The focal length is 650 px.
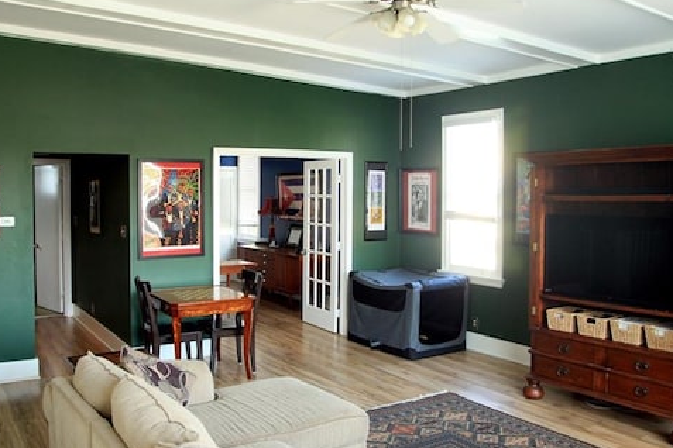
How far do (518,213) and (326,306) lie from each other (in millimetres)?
2437

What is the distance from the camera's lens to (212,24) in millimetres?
4640

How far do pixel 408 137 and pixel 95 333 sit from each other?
4.11 metres

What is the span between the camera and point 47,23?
4814mm

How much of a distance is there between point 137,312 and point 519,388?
3.41 meters

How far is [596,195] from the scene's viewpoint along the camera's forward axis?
195 inches

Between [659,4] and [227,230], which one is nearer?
[659,4]

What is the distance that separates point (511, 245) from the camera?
248 inches

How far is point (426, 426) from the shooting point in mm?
4440

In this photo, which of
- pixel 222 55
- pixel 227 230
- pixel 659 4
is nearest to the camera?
pixel 659 4

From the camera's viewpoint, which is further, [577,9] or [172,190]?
[172,190]

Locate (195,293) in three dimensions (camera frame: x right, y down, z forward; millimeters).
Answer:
(-1226, 606, 5574)

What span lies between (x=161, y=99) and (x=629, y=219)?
401cm

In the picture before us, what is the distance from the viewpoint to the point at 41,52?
17.3ft

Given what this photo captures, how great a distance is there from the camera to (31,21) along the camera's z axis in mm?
4800

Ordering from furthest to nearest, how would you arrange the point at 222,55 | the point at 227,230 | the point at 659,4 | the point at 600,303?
1. the point at 227,230
2. the point at 222,55
3. the point at 600,303
4. the point at 659,4

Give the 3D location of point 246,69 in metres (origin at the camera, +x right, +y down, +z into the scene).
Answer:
(-0.87, -1.49, 6.27)

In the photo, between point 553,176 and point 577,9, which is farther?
point 553,176

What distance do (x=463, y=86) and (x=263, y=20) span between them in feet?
9.18

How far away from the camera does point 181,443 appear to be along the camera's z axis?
6.67 ft

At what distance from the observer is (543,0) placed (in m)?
4.07

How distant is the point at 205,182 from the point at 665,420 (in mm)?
4262

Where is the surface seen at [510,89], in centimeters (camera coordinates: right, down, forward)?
(165, -128, 634)
